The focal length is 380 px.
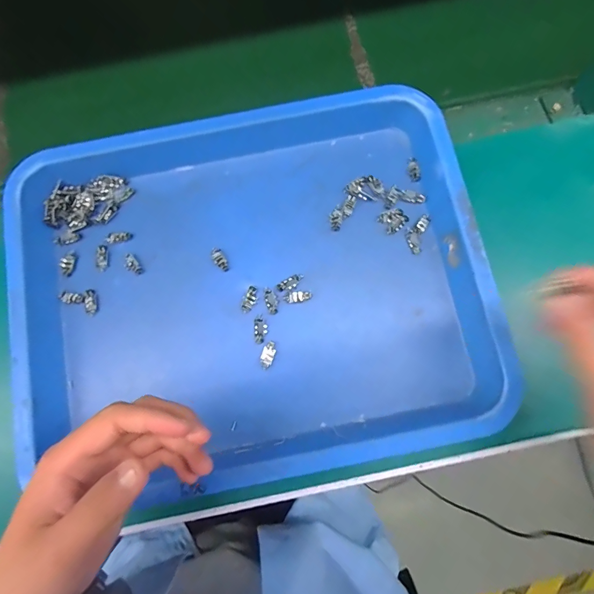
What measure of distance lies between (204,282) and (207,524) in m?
0.310

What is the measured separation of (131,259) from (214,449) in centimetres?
20.2

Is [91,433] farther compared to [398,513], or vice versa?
[398,513]

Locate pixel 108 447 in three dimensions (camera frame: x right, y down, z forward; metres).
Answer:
(-0.115, 0.092, 0.231)

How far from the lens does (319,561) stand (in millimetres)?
345

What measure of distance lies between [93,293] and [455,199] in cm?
36.3

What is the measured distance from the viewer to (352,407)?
35.8 cm

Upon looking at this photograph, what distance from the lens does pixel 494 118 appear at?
41.5 centimetres

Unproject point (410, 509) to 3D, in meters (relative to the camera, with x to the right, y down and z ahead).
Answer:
(0.321, 0.601, 1.070)

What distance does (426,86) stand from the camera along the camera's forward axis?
50.2cm

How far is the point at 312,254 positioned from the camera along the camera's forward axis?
1.246ft

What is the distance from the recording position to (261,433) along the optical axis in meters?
0.352

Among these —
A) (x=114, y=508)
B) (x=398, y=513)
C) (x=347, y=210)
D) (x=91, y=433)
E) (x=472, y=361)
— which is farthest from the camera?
(x=398, y=513)

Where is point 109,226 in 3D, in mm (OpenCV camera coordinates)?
(-195, -73, 393)

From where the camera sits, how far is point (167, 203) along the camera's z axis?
0.396 m

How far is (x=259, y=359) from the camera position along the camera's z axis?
0.358m

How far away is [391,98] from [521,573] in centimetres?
112.8

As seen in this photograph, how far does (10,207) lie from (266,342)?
28.1 centimetres

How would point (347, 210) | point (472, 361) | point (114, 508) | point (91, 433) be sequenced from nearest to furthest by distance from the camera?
point (114, 508)
point (91, 433)
point (472, 361)
point (347, 210)

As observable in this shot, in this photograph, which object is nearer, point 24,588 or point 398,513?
point 24,588

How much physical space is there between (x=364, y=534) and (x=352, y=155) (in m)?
0.462

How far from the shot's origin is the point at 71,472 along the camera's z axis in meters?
0.213

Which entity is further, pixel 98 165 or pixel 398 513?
pixel 398 513
